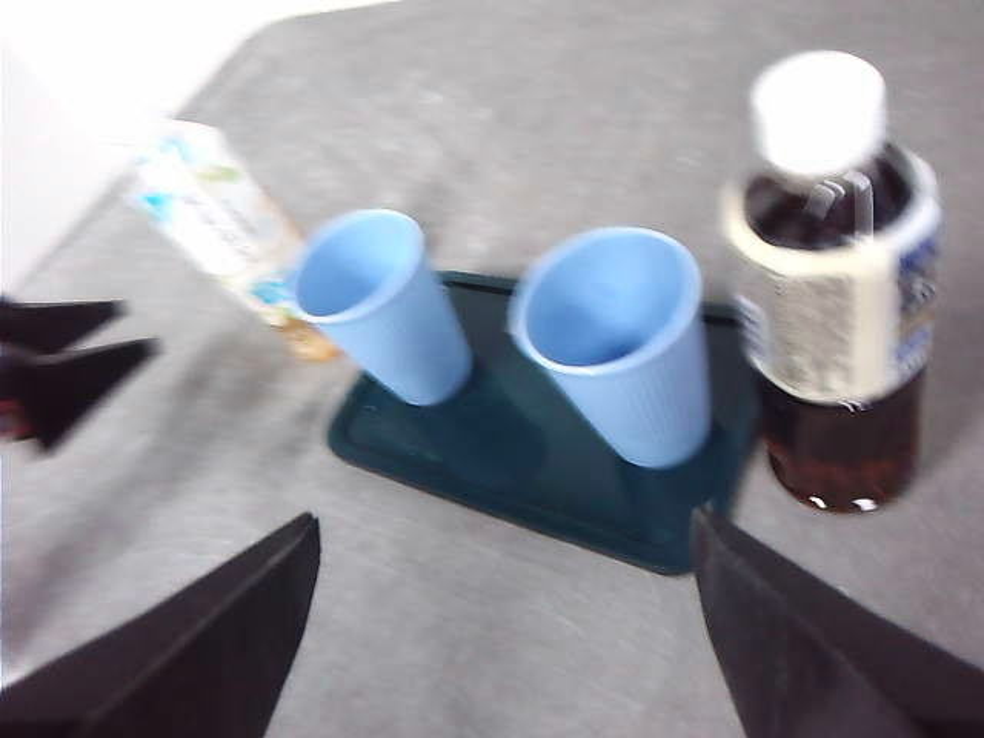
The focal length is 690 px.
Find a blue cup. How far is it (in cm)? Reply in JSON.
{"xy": [606, 311], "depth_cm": 35.7}
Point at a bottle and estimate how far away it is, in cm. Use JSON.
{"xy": [832, 229], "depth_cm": 20.3}
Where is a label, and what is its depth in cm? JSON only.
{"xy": [838, 319], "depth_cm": 21.9}
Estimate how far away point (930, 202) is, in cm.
20.0
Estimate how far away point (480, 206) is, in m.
0.557
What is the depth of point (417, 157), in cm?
63.2
